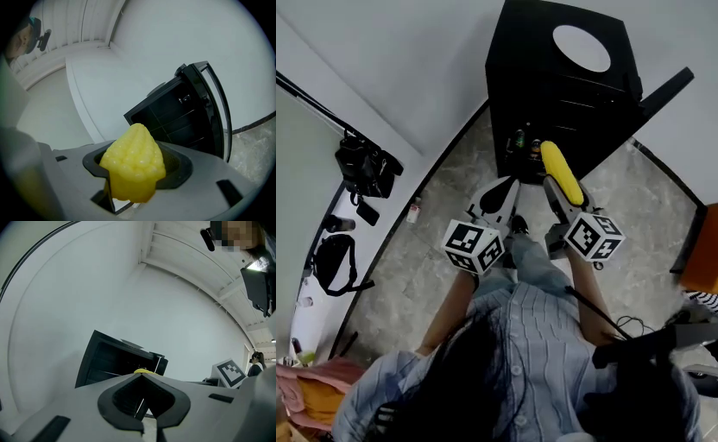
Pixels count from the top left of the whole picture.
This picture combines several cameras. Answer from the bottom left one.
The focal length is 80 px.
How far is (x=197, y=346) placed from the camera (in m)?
1.133

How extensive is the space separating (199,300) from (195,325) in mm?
656

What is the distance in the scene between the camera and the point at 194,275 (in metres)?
1.201

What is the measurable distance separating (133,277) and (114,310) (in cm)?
74.4

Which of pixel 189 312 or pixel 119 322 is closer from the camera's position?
pixel 119 322

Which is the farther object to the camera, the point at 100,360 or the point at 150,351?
the point at 150,351

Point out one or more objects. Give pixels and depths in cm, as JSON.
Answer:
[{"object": "fridge", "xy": [115, 362], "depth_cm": 57.6}]

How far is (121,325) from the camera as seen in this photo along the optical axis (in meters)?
1.080

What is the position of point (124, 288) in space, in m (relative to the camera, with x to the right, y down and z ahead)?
(-0.240, -0.732, 1.181)

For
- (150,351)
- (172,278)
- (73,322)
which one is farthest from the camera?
(172,278)

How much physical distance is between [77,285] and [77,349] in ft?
1.938

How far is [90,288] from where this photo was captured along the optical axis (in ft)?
1.871

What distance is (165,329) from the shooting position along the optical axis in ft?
3.710

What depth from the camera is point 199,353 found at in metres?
1.116

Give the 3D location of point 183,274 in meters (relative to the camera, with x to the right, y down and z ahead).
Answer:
(0.937, -1.195, 1.220)

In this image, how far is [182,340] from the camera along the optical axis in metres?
1.130

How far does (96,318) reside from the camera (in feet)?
2.797

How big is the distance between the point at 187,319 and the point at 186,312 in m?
0.117
